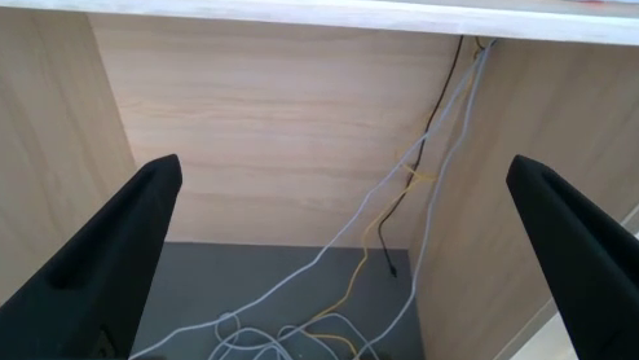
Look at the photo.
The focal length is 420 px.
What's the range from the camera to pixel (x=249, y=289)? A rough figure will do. Approx. 118 centimetres
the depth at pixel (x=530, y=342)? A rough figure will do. Approx. 66 centimetres
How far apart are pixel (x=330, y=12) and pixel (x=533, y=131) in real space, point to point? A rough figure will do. Approx. 52 centimetres
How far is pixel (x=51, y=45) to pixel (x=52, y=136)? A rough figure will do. Approx. 14 centimetres
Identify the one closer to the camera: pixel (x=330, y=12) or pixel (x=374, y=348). Pixel (x=330, y=12)
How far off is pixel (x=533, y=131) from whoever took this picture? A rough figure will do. Approx. 67 centimetres
